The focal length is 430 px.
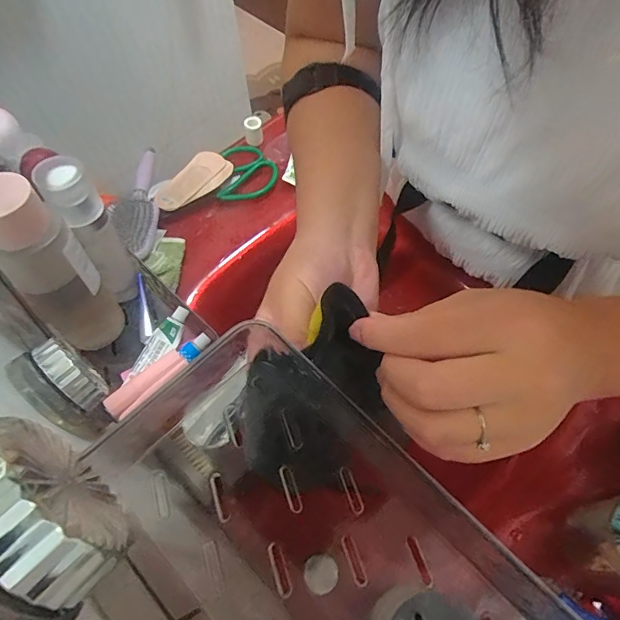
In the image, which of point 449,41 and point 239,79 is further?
point 239,79

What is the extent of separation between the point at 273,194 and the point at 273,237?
67mm

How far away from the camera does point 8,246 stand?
26.8cm

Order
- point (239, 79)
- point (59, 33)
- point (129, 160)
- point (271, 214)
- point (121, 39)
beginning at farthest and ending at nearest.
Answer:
point (239, 79) > point (129, 160) > point (121, 39) > point (59, 33) > point (271, 214)

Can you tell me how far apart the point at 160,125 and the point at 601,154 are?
1.102 meters

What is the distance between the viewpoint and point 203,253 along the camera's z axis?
62.9 centimetres

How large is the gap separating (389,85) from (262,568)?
1.321ft

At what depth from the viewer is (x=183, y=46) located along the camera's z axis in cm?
104.8

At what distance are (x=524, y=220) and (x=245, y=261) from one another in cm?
42.8

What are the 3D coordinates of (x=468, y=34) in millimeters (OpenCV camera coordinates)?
(84, -146, 228)

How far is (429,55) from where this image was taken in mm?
250

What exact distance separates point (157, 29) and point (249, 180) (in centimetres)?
58.3

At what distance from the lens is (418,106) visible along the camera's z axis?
28.7cm

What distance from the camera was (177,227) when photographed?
62.4 cm

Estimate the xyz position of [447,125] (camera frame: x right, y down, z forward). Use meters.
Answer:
(0.089, -0.120, 0.281)

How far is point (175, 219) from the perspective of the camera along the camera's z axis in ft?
2.056

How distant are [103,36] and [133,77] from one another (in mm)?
101

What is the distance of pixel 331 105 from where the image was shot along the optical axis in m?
0.341

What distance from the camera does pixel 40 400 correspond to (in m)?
0.265

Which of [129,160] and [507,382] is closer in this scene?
[507,382]

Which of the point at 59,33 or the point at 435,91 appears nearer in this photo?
the point at 435,91

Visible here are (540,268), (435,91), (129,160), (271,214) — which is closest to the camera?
(435,91)

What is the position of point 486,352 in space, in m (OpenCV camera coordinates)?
(0.077, 0.019, 0.188)
